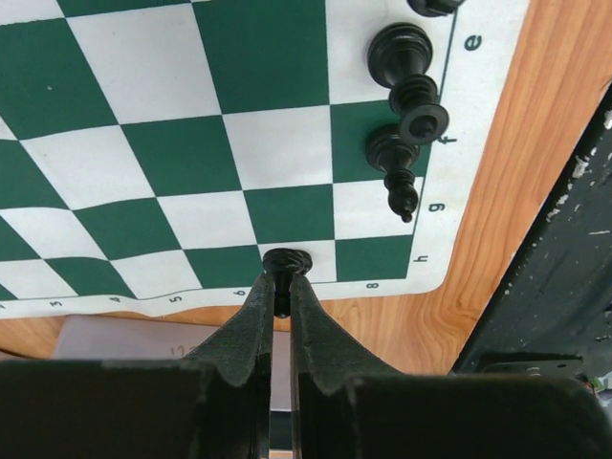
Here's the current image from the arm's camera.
<question>Estimate the camera's range to the point at (203, 148). Give it in inches. Tell me briefly.</question>
<answer>Somewhere near 6.0 in.</answer>
<question>What's the spatial distance between the point at (209, 285) and the point at (501, 363), in inches? Tell me briefly.</question>
<answer>Somewhere around 8.9 in.</answer>
<question>Give me the depth of the point at (501, 363). Give it in inches. Tell me briefly.</question>
<answer>Roughly 12.3 in.</answer>
<question>how far away is the point at (38, 194) from the camera in this shot
Give it in inches. Tell me briefly.</question>
<answer>6.6 in from the camera.</answer>
<question>How much distance lies between the point at (203, 148) and the point at (54, 310), point to point, in inches? Tell me briefly.</question>
<answer>Roughly 6.5 in.</answer>
<question>So how far is the point at (38, 194) from the point at (330, 327), in inches? Tell me briefly.</question>
<answer>About 5.6 in.</answer>
